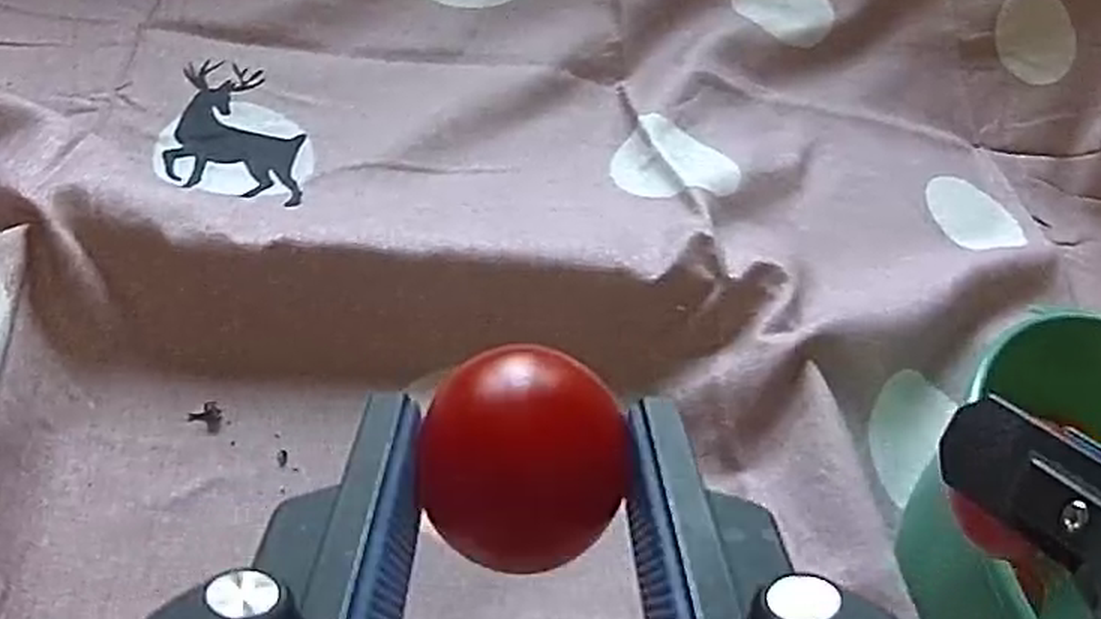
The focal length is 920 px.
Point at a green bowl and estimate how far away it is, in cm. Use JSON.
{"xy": [1068, 366], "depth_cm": 31.0}
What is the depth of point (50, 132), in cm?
31.2
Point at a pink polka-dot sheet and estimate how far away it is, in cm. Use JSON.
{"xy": [176, 0], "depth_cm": 43.4}
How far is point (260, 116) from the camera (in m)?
0.388
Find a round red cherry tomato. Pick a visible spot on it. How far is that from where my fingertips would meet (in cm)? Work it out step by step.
Where the fingertips would meet: at (532, 434), depth: about 13.1 cm
Round red cherry tomato: at (527, 447), depth: about 10.7 cm
Forward = object depth - fingertip depth = 10.7 - 13.1 = -2.4 cm
Right of the fingertips: about -0.1 cm
Down from the fingertips: about -0.5 cm
Distance = sqrt(forward^2 + right^2 + down^2) = sqrt((-2.4)^2 + (-0.1)^2 + (-0.5)^2) = 2.5 cm
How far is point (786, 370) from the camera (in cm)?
31.2
